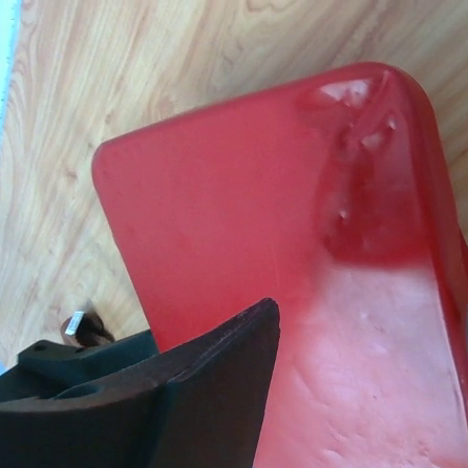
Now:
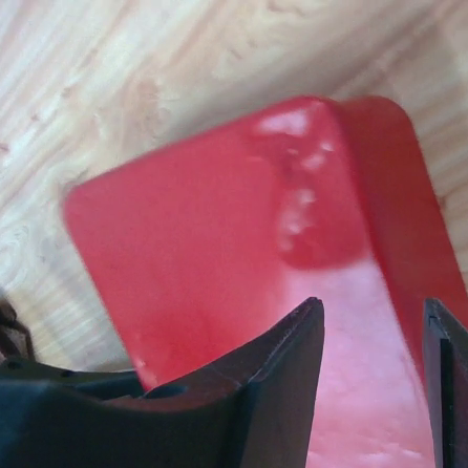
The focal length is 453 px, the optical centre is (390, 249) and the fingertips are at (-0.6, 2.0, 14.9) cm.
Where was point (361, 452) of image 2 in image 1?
[386, 461]
